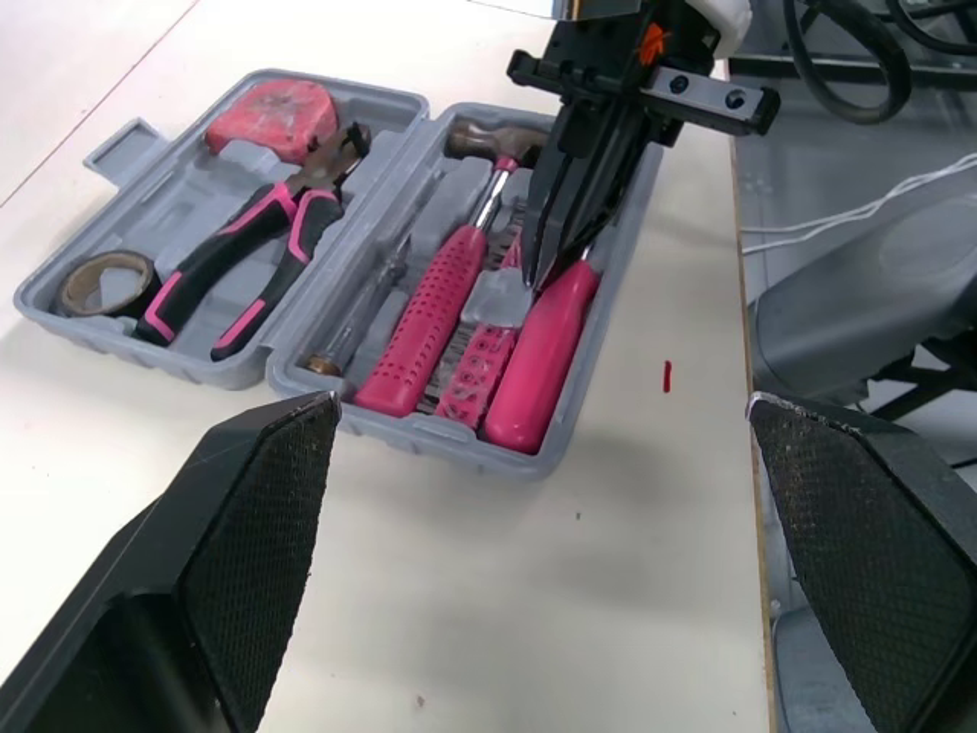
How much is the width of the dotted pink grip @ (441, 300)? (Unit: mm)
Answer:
around 22 millimetres
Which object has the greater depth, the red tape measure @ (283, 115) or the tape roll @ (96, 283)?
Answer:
the red tape measure
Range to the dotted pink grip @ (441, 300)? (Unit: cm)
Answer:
around 24.9 centimetres
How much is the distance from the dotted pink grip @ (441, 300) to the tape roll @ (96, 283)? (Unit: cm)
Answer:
around 15.9 centimetres
